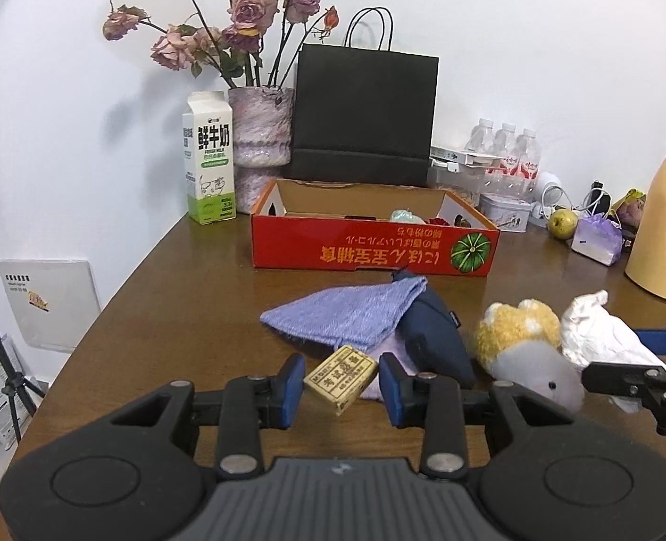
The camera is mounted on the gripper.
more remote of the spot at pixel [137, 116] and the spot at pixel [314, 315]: The spot at pixel [137, 116]
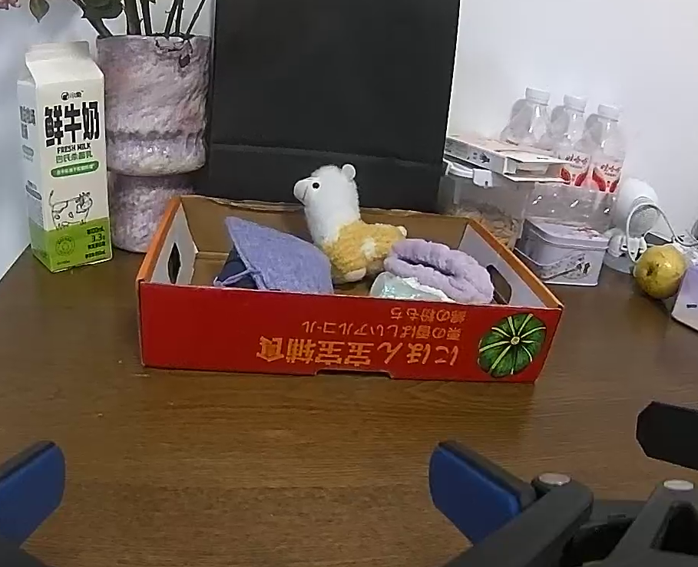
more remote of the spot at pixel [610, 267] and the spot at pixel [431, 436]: The spot at pixel [610, 267]
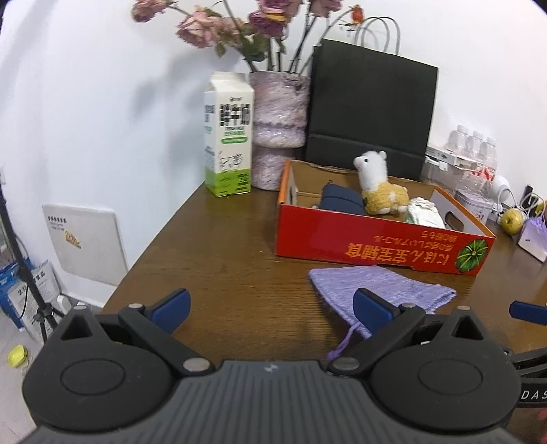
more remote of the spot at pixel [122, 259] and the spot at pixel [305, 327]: The spot at pixel [122, 259]
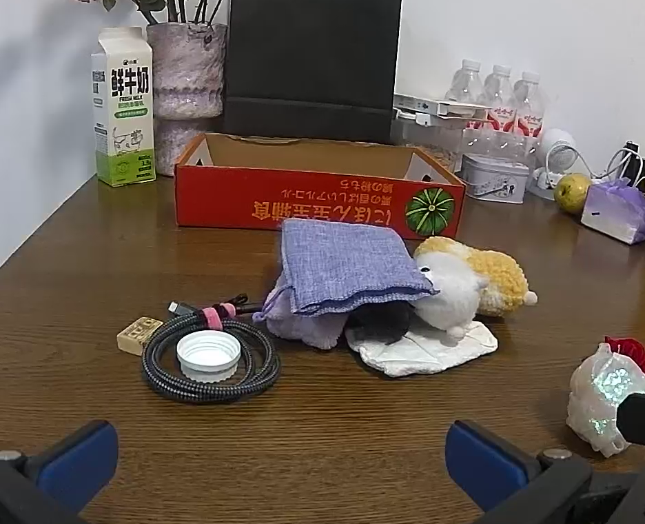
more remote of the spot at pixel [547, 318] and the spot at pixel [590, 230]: The spot at pixel [590, 230]
